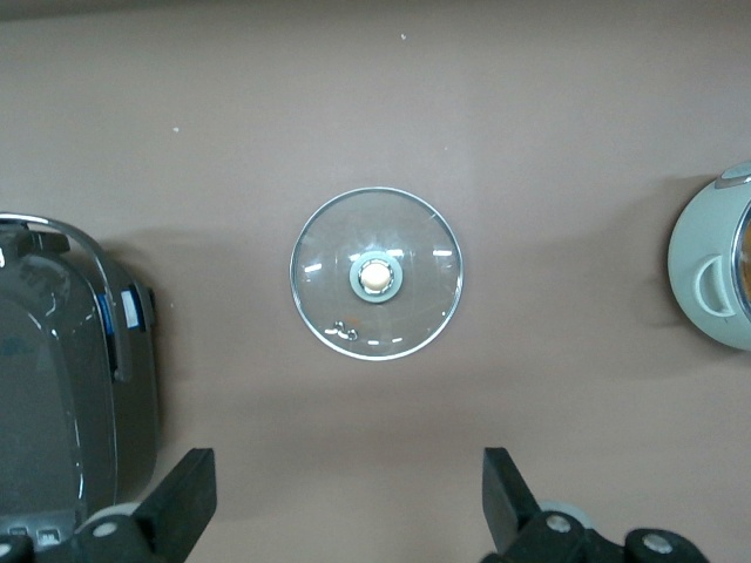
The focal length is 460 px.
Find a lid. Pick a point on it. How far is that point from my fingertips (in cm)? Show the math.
Where the fingertips would meet: at (350, 458), depth ≈ 16.4 cm
Lid: at (377, 270), depth ≈ 58.6 cm
Ahead = object depth - fingertip depth = 58.6 - 16.4 = 42.2 cm
Right of the fingertips ≈ 0.8 cm
Down from the fingertips ≈ -8.3 cm
Straight-line distance = √(ahead² + right² + down²) = √(42.2² + 0.8² + (-8.3)²) = 43.0 cm
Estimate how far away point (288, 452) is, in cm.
64.7
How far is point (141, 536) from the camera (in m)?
0.102
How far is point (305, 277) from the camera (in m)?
0.637
